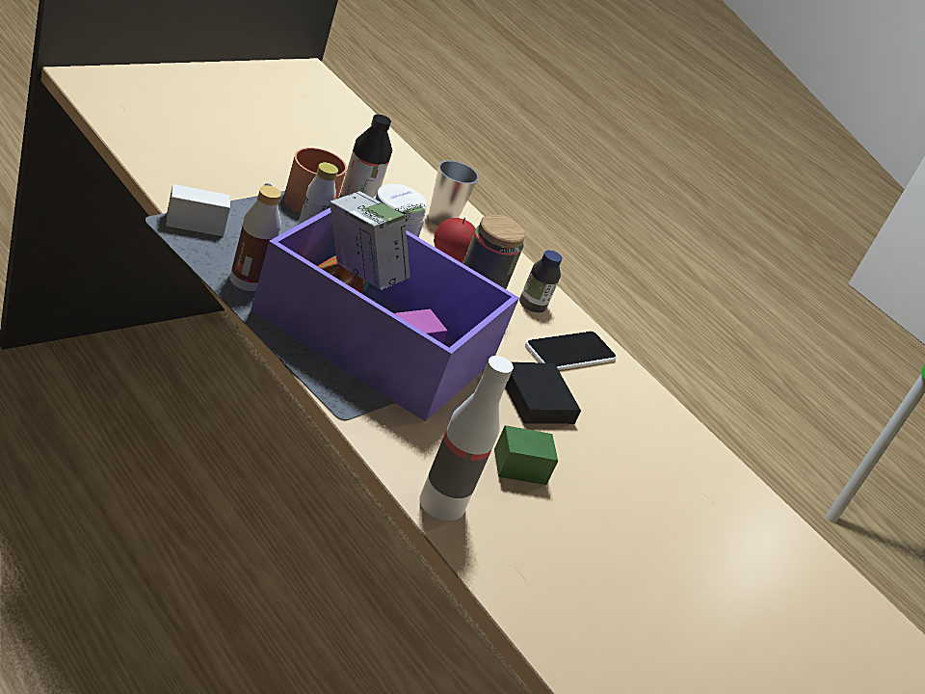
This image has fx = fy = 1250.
dist the bottle at [466, 445] to the block at [198, 210]?

0.63 m

What is the depth value of the bottle at [466, 445]?

1.48 m

i need the depth for the block at [198, 210]

1.85 m

